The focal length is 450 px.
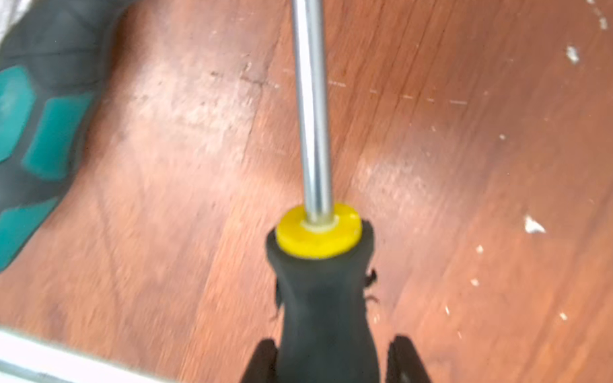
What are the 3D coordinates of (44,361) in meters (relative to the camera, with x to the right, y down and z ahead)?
(-0.099, 0.058, 0.194)

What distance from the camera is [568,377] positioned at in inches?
7.20

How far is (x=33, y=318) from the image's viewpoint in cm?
18.6

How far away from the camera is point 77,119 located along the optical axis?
5.06 inches

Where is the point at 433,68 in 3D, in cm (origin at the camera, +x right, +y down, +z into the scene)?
(4.0, -3.6, 13.6)

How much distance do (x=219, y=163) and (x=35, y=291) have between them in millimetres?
85

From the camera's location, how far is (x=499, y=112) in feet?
0.460

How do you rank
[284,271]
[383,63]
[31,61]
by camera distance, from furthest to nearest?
[383,63] > [31,61] > [284,271]

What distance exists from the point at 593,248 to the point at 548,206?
0.93 inches

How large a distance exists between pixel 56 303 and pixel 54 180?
6.6 centimetres

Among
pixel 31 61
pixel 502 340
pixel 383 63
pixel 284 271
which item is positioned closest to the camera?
pixel 284 271

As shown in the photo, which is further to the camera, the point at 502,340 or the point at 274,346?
the point at 502,340

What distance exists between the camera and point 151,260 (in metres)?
0.172

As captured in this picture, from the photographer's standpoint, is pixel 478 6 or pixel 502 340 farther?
pixel 502 340

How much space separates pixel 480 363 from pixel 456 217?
0.059 metres

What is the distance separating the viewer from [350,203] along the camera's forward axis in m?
0.157

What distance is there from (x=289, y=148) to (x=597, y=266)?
117mm

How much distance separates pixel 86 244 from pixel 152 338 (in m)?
0.042

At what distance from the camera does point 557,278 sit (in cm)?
16.5

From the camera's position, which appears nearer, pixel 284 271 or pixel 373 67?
pixel 284 271

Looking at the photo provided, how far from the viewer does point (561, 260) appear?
16.2cm

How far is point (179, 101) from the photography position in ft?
0.478

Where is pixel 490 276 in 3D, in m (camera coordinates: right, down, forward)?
(0.066, 0.028, 0.166)
